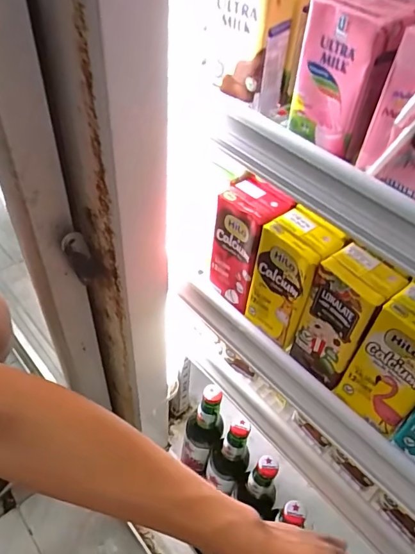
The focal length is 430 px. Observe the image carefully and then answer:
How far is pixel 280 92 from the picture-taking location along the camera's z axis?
32.5 centimetres

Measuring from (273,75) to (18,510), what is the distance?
876 millimetres

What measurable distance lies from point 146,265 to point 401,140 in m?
0.27

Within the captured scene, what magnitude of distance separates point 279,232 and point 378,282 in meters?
0.08

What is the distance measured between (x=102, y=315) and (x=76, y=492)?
7.96 inches

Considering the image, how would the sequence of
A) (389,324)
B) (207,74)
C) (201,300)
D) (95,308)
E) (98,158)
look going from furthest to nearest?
(95,308) → (201,300) → (207,74) → (98,158) → (389,324)

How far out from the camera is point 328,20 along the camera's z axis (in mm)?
236

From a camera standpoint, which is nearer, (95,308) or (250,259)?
(250,259)

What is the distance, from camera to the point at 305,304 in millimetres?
336

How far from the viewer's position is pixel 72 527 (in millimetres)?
801

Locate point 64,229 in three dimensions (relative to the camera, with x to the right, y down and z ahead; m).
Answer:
(-0.122, -0.041, 0.370)

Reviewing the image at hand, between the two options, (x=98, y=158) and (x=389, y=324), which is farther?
(x=98, y=158)

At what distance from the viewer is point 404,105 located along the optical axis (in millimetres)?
221

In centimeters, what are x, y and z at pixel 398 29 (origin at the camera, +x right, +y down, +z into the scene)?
(9.8, -12.7, 22.3)

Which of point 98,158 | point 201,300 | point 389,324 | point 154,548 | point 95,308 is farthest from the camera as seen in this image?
point 154,548

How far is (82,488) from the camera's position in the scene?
312mm

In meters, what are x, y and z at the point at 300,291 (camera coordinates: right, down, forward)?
(0.071, 0.011, 0.333)

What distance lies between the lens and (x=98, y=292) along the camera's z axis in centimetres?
45.5

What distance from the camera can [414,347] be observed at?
278 mm

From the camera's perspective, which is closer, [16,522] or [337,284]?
[337,284]

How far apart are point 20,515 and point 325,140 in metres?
0.87

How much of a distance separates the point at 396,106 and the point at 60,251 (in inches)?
11.12

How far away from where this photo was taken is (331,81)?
25.4 cm
